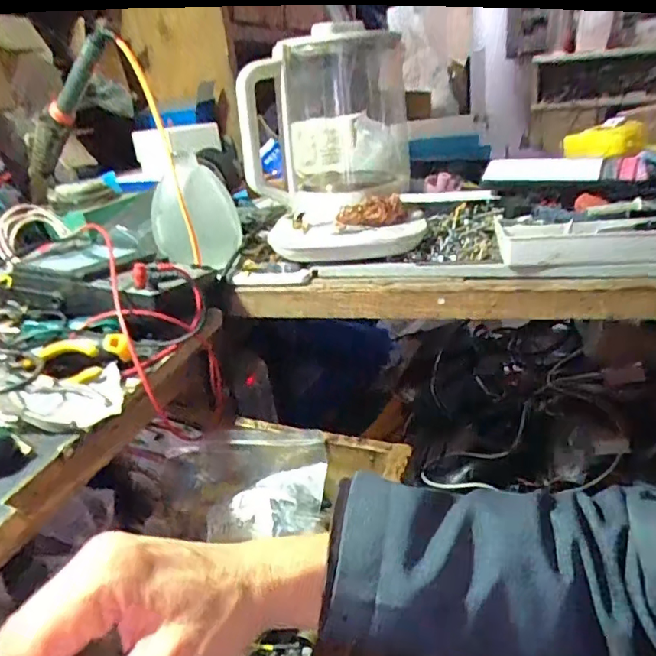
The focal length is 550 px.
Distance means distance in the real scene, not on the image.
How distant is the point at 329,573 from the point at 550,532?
139 mm

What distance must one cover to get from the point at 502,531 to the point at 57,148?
0.610 m

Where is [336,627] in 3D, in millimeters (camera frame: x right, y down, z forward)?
(5, 164, 300)

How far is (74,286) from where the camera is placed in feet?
1.628

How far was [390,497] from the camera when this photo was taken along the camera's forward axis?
33.2cm

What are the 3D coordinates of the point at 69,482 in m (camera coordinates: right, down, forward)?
(-0.216, 0.129, 0.459)

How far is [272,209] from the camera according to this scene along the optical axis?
26.82 inches

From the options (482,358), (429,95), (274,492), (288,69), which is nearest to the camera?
(274,492)

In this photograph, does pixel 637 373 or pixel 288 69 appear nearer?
pixel 288 69

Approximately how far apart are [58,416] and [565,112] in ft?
8.337

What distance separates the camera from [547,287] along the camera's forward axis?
484 millimetres

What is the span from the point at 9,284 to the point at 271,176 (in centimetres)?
35.7

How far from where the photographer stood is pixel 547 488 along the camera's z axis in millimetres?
736

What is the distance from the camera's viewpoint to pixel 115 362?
44.4 centimetres

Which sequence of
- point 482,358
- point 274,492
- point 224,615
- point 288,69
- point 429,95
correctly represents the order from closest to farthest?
1. point 224,615
2. point 274,492
3. point 288,69
4. point 482,358
5. point 429,95

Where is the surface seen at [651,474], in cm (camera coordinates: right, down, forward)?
(40.7, 18.4, 69.2)

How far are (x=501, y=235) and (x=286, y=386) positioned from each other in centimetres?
57.6

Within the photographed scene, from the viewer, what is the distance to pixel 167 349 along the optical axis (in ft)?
1.597

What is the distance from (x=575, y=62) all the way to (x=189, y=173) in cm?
235.9

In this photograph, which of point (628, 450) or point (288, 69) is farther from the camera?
point (628, 450)

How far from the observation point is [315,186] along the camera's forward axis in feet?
2.045

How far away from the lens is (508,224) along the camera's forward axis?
1.756ft

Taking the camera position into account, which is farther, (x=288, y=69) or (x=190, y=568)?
(x=288, y=69)
